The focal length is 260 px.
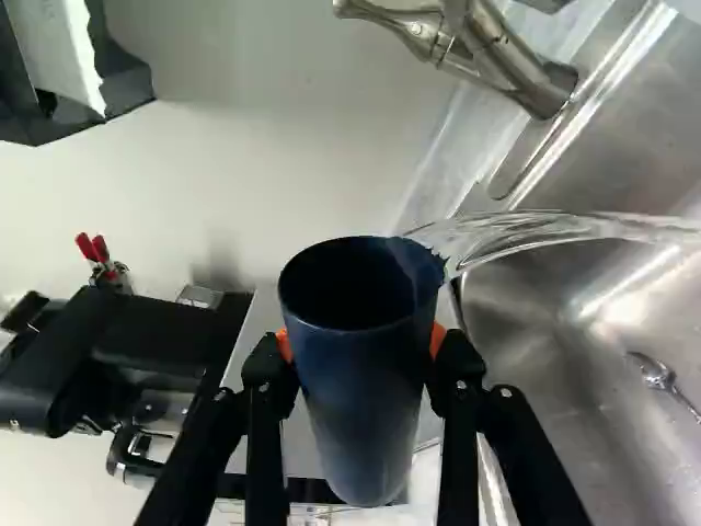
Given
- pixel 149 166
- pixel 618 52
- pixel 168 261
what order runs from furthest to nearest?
pixel 168 261, pixel 149 166, pixel 618 52

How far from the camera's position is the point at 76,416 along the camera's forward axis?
413mm

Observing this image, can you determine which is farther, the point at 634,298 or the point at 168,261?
the point at 168,261

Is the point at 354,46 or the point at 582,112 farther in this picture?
the point at 354,46

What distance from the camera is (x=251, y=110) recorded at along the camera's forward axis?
0.41m

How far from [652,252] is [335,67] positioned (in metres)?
0.50

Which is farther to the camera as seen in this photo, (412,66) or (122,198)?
(122,198)

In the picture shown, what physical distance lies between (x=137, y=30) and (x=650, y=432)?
2.741 feet

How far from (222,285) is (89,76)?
1.774 ft

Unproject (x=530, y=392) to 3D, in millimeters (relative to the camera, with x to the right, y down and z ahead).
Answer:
(235, 166, 360)

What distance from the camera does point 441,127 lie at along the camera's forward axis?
0.40 metres

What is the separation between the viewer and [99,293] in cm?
47.9

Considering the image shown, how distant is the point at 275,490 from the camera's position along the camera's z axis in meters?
0.08

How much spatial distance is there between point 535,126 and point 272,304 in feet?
1.70

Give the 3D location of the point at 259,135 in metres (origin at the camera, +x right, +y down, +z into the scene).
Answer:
(-0.169, -0.228, 0.434)

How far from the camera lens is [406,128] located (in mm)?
422

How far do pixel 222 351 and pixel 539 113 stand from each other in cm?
59.2

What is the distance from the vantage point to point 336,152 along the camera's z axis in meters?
0.45

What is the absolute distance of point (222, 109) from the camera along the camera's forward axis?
40.6 cm

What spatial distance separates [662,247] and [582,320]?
140 millimetres

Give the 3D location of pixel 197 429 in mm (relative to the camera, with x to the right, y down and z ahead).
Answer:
(-65, 63, 104)

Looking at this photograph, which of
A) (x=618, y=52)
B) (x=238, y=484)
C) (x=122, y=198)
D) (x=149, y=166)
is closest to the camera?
(x=618, y=52)

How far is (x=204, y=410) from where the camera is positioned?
113 mm
